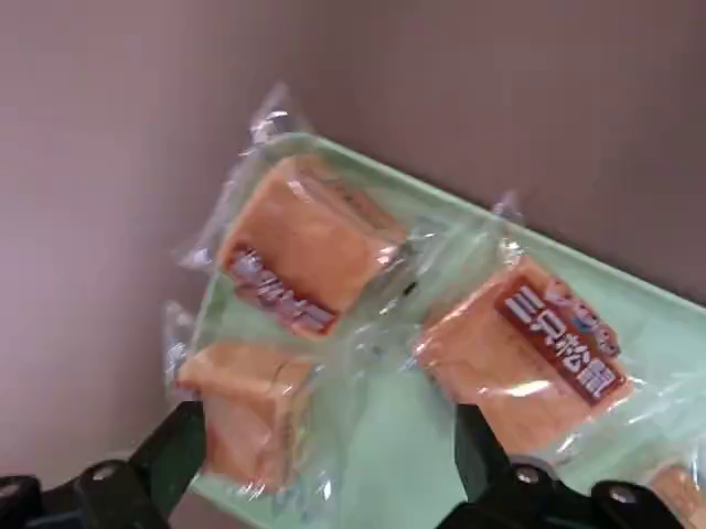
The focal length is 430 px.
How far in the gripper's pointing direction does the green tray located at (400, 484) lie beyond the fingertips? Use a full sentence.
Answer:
The green tray located at (400, 484) lies ahead of the gripper tips, along the gripper axis, by 4.1 inches.
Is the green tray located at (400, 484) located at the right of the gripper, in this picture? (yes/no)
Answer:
Yes
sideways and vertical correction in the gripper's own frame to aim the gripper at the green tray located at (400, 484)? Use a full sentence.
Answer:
The gripper should go 1.4 inches to the right and 3.9 inches down.
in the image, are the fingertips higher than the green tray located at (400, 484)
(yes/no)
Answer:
Yes.
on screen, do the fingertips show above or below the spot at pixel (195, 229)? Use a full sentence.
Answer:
In the photo, the fingertips are below the spot at pixel (195, 229).
